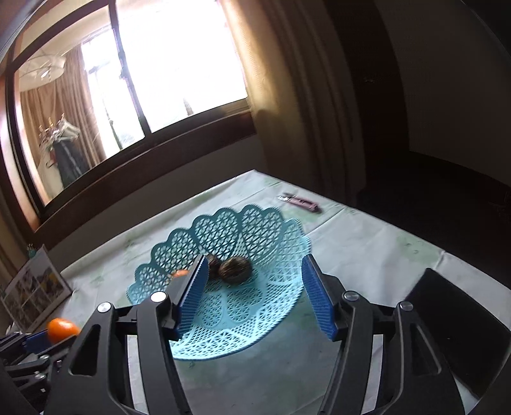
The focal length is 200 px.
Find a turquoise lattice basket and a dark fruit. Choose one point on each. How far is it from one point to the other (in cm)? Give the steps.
Turquoise lattice basket: pixel (235, 316), depth ≈ 18.2 cm
Dark fruit: pixel (235, 270), depth ≈ 21.3 cm
Offset in the image plane ≈ 4.2 cm
Depth offset = 21.3 - 18.2 = 3.1 cm
Total distance = sqrt(offset in the image plane^2 + depth offset^2) = sqrt(4.2^2 + 3.1^2) = 5.2 cm
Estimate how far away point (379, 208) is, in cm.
113.0
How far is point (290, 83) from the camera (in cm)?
58.5
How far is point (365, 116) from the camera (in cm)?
112.0
